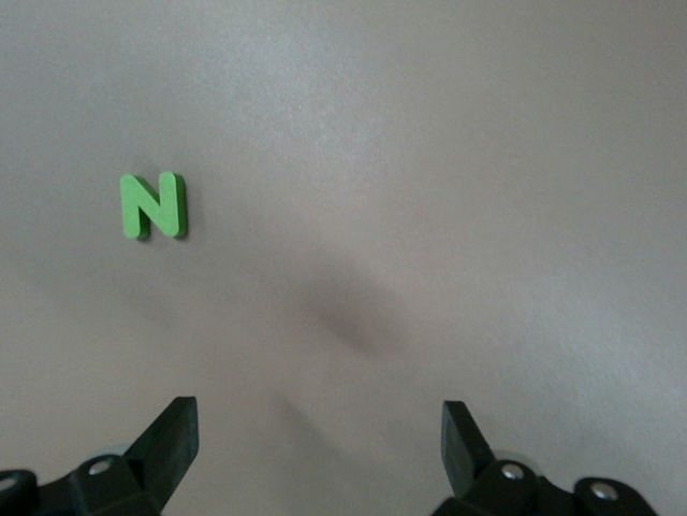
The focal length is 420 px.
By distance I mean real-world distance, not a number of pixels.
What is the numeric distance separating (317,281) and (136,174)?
0.107 meters

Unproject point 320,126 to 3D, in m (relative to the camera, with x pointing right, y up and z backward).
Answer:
(-0.013, 0.066, -0.200)

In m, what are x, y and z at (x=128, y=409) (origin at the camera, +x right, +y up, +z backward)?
(-0.117, -0.078, -0.221)

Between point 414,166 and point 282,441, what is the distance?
0.154 meters

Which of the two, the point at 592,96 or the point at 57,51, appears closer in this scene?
the point at 592,96

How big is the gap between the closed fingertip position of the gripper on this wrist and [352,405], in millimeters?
49

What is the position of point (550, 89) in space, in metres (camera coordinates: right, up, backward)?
(0.093, 0.079, -0.190)

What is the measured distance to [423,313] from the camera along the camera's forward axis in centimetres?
20.3

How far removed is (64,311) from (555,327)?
9.90 inches

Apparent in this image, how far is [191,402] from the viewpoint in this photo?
0.476ft

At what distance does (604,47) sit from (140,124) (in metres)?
0.223

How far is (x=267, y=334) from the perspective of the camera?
8.31 inches

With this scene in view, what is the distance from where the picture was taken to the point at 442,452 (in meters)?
0.147

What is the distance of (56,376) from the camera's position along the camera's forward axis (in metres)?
0.224

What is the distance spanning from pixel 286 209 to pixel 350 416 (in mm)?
109

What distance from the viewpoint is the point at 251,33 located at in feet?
0.654

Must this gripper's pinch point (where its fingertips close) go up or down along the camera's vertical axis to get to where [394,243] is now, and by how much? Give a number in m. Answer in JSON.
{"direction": "up", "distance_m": 0.071}

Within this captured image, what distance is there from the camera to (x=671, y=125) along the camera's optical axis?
0.612 feet

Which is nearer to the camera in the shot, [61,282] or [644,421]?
[644,421]

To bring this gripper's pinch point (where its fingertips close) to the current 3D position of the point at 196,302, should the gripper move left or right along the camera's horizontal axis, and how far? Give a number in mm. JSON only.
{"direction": "left", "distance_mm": 67}

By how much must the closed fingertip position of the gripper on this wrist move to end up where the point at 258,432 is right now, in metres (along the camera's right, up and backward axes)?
(-0.036, -0.026, -0.052)

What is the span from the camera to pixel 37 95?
21.1 cm

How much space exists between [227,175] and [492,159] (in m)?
0.128

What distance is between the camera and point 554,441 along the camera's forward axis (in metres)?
0.203
